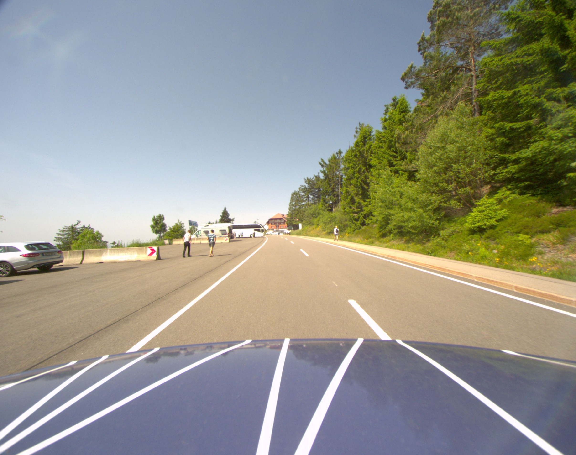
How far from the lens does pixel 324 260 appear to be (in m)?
11.1

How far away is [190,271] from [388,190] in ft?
50.8

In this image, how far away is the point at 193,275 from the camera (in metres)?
8.42

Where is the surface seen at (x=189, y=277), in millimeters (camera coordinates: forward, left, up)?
(8008, 3655, -1845)

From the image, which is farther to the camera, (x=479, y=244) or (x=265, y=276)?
(x=479, y=244)

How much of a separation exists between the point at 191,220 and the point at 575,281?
50164 millimetres

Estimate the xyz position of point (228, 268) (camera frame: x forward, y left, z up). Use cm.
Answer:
(973, 268, -184)

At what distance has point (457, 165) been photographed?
12505mm

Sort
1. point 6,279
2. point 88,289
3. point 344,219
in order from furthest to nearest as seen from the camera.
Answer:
point 344,219, point 6,279, point 88,289

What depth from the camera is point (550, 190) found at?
973 centimetres

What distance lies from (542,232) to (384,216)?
1012cm

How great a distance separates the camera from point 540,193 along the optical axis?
970cm

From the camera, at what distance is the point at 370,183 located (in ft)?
94.4

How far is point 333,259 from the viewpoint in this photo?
11239mm

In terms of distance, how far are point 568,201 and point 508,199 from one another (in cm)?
208

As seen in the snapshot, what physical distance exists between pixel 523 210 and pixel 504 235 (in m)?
1.65

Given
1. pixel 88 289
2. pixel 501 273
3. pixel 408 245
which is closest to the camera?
pixel 88 289

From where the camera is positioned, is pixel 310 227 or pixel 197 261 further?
pixel 310 227

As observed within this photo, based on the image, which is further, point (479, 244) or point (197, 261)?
point (197, 261)

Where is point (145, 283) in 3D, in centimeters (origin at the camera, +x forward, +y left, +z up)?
(746, 493, -192)

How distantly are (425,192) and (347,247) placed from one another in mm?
6680

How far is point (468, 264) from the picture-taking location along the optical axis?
906 centimetres

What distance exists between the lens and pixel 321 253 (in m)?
13.9
